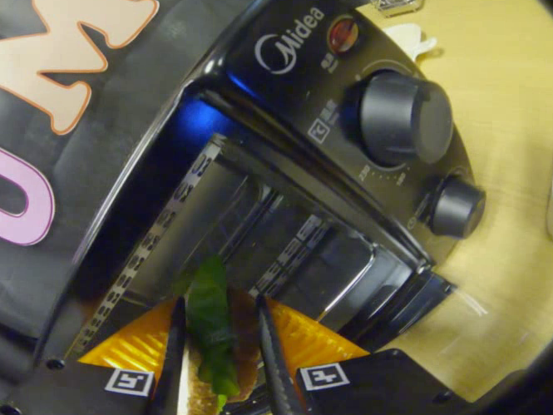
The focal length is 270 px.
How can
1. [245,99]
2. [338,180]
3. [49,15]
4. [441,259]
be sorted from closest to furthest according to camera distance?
1. [245,99]
2. [338,180]
3. [441,259]
4. [49,15]

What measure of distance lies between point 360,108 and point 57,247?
722 millimetres

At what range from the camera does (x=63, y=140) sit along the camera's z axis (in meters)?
0.420

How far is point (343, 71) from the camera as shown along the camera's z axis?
0.071 metres

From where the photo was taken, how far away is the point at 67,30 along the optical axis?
309mm

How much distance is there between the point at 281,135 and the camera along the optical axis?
7.5 centimetres

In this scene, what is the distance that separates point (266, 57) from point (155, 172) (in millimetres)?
48

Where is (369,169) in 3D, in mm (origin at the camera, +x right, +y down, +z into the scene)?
(32, -14, 88)

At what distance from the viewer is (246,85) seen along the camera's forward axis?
0.063 metres

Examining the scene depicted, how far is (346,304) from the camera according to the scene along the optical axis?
6.84 inches

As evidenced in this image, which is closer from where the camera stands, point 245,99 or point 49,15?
point 245,99

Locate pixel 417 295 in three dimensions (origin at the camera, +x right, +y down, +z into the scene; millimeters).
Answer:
(90, 62, 145)

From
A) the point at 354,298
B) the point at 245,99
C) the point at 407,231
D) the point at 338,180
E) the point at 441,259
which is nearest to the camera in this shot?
the point at 245,99

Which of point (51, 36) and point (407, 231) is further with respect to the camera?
point (51, 36)

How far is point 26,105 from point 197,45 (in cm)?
39.8

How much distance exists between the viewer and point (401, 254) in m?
0.135

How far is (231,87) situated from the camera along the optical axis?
0.205ft

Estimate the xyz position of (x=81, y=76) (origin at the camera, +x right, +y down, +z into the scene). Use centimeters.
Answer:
(-37.3, -30.1, 37.5)

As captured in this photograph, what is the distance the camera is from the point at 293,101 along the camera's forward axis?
0.227 feet

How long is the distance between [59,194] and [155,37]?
450 millimetres

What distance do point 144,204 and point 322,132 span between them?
0.058 m

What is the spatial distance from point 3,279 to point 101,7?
86.0cm
